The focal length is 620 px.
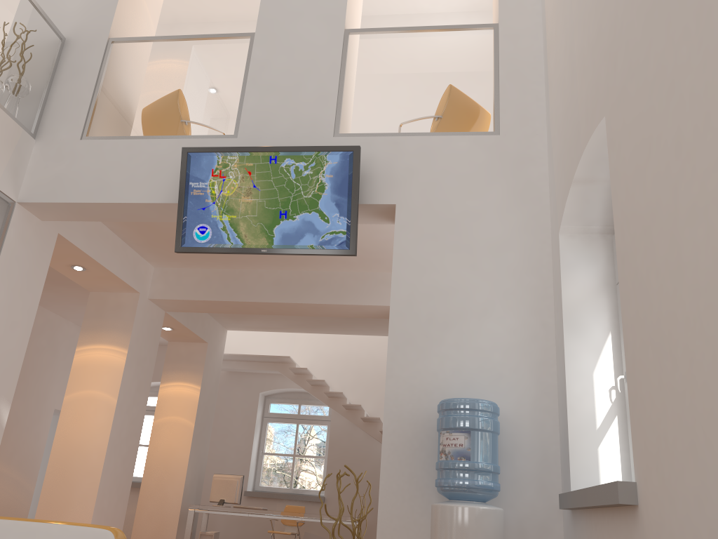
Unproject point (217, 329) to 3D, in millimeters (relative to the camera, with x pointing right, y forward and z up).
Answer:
(-2196, 9615, -927)

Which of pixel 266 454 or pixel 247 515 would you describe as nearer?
pixel 247 515

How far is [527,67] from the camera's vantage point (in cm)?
498

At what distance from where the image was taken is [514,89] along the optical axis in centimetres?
492

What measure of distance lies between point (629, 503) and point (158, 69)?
5002 mm

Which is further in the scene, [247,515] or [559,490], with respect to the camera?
[247,515]

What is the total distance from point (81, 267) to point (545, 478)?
16.5 feet

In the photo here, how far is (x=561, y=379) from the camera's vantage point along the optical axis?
154 inches

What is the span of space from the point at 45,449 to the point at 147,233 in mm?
6169

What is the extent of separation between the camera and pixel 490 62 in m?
5.07

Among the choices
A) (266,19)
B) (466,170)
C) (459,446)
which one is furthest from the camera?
(266,19)

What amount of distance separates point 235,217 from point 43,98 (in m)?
2.31

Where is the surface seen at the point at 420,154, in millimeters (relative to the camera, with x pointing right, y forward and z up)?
(475, 4814, 888)

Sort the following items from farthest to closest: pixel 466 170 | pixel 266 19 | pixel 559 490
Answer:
pixel 266 19 > pixel 466 170 > pixel 559 490

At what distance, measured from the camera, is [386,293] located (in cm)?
703

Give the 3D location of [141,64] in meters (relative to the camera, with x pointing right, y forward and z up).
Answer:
(-1.95, 5.56, 1.83)

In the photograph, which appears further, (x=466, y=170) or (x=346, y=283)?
(x=346, y=283)

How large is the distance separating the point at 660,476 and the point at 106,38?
18.6ft

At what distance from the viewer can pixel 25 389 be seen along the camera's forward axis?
9.23 meters

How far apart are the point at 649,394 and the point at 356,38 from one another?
4125mm

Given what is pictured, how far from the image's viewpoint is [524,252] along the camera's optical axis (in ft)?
14.5

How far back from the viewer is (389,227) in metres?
6.01

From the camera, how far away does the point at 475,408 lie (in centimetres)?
363
